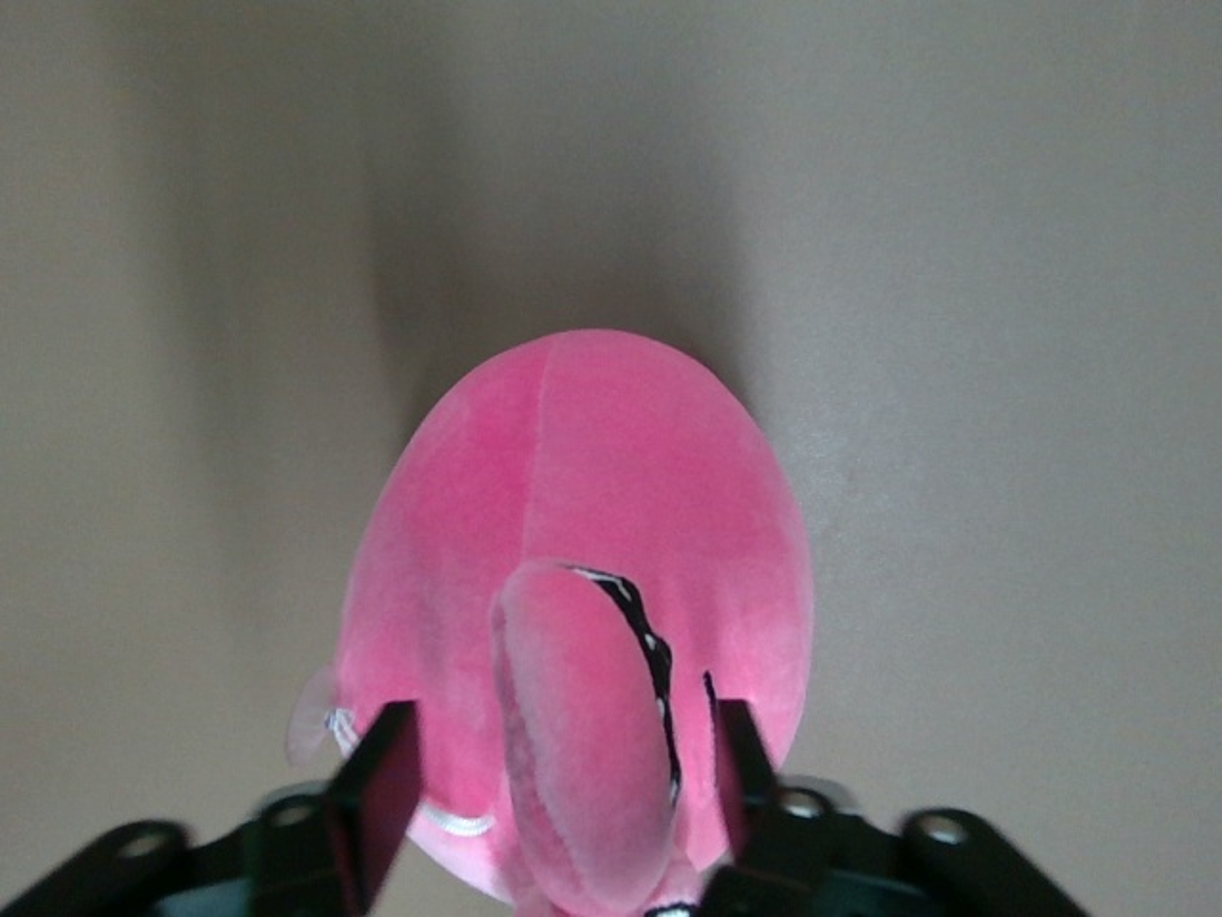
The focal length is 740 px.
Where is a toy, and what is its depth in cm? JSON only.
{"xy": [621, 553], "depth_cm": 17.6}
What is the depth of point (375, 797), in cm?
12.8
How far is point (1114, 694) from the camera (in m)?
0.291
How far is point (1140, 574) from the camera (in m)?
0.283
